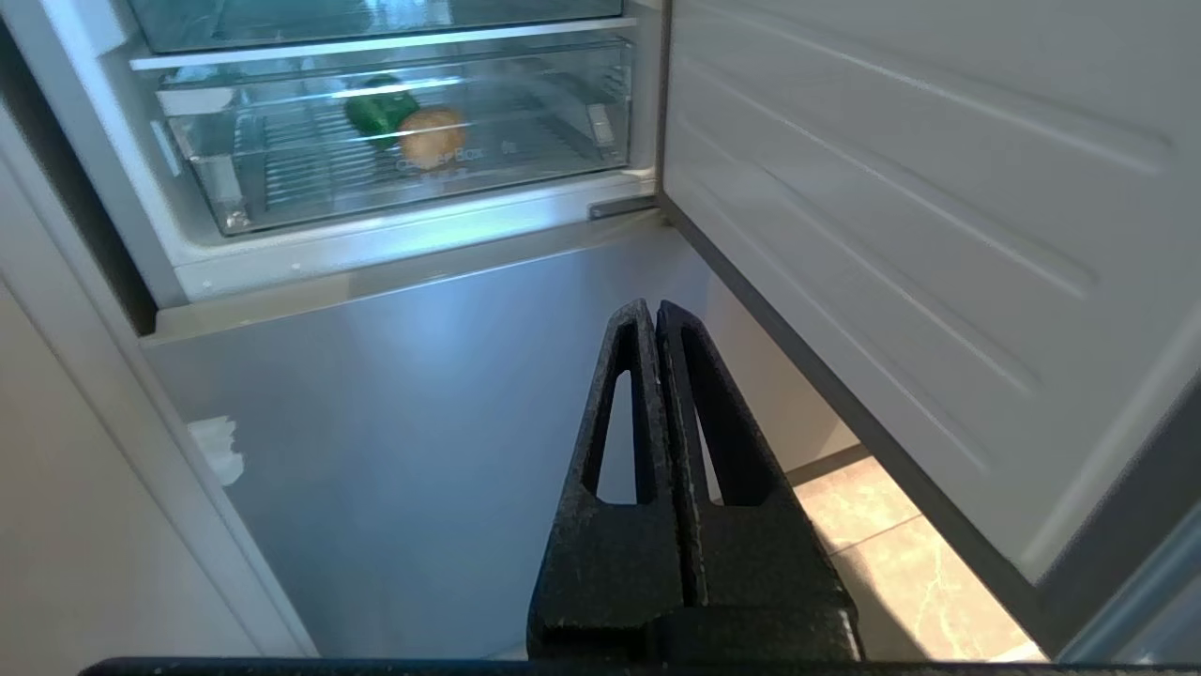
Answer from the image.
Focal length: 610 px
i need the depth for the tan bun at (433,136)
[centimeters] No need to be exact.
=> Roughly 66 cm from the viewpoint.
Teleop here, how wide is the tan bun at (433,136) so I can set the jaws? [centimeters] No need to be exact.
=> Close to 7 cm.
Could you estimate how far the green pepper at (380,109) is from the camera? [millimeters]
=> The depth is 622 mm.
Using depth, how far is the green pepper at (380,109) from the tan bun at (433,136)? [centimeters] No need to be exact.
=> It's about 6 cm.
